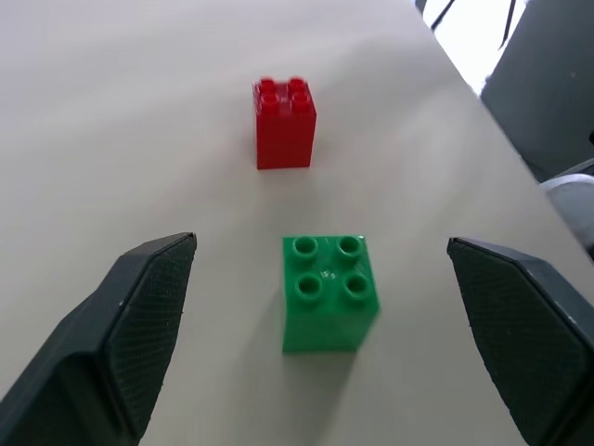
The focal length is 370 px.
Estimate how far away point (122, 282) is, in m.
0.07
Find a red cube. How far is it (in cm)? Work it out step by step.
Position in the image: (284, 122)
Edges: (283, 81), (287, 167)
Size in pixels = √((287 − 283)² + (167 − 81)²) = 86 px
Real size ≈ 4.9 cm
Distance from the camera = focal length × real size / size in pixels = 370 × 4.9 / 86 = 21.1 cm
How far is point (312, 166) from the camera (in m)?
0.22
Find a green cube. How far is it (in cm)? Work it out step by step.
Position in the image: (329, 292)
Edges: (284, 294), (376, 294)
Size in pixels = 376 − 284 = 92 px
Real size ≈ 3.0 cm
Distance from the camera = focal length × real size / size in pixels = 370 × 3.0 / 92 = 12.1 cm
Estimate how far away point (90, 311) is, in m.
0.06
